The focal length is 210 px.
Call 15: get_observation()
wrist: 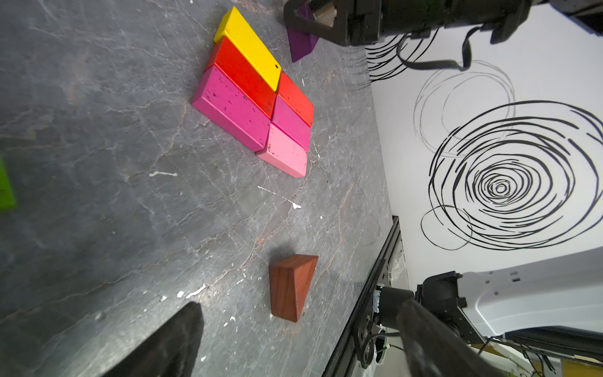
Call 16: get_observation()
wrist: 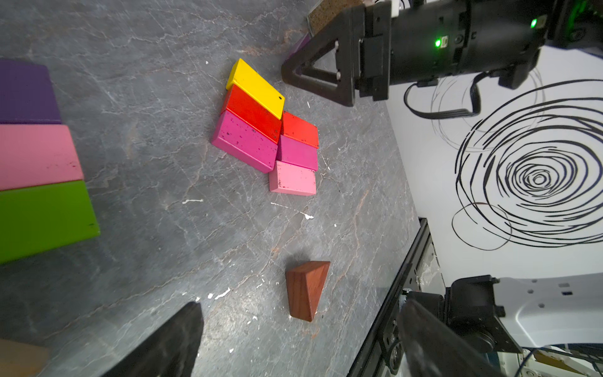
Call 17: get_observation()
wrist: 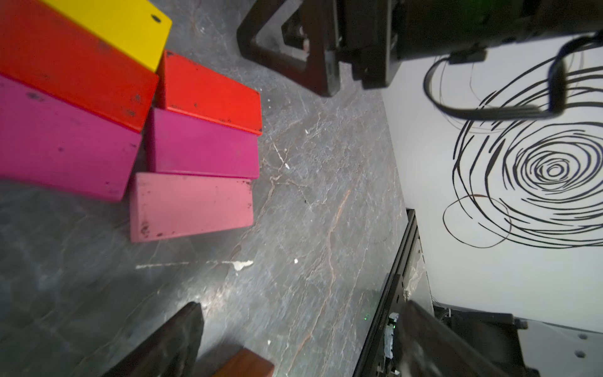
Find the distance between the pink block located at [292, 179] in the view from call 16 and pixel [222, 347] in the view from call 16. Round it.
Roughly 6 in in a straight line.
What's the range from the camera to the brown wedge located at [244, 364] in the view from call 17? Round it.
Approximately 5 in.
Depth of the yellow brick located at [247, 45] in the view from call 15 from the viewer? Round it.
Estimated at 7 in.
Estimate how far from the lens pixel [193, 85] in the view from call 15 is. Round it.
That's 6 in.
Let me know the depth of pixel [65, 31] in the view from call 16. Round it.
Approximately 5 in.
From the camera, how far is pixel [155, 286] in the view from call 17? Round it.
Somewhere near 4 in.
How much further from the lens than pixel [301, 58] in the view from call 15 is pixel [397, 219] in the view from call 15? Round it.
Pixel [397, 219] in the view from call 15 sits 14 in further back.
